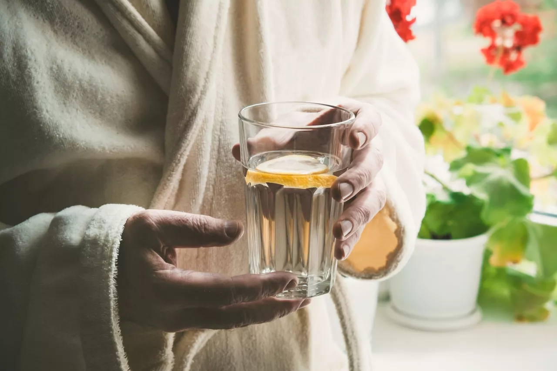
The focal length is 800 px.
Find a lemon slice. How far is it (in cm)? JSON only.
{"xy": [292, 172], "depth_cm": 57.1}
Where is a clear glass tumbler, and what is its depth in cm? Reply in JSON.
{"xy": [293, 188], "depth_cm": 58.0}
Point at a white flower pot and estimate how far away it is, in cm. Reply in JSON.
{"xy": [439, 279], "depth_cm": 102.9}
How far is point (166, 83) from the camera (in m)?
0.655
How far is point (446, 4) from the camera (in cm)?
125.1
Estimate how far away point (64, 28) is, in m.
0.632
